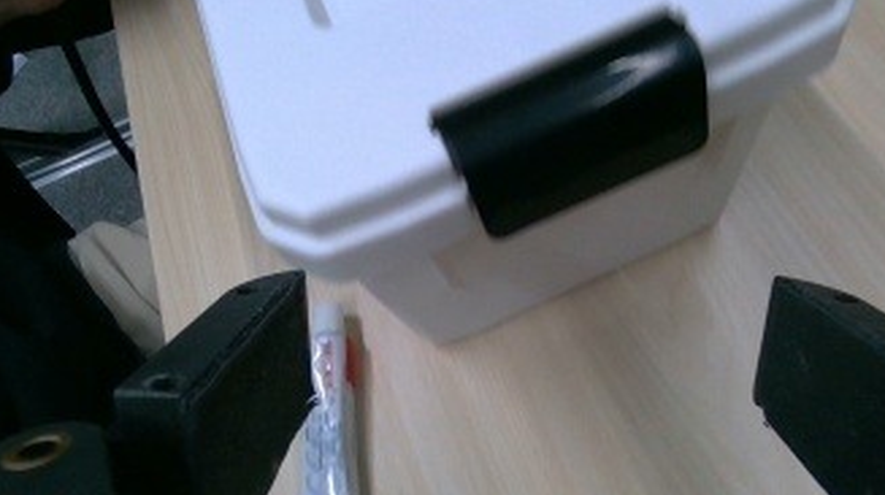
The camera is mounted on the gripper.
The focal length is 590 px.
If a strip of tape covers one side edge of the picture far enough to hide the black latch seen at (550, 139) but not the white lid, which edge is it on: left or right?
Answer:
Right
If columns are counted from the image's right edge, is the black latch's column number minus the white lid's negative or positive?
Answer:
Negative
Going from the top of the image toward the bottom, which do you get to later: the white lid or the black latch?
Answer:
The black latch
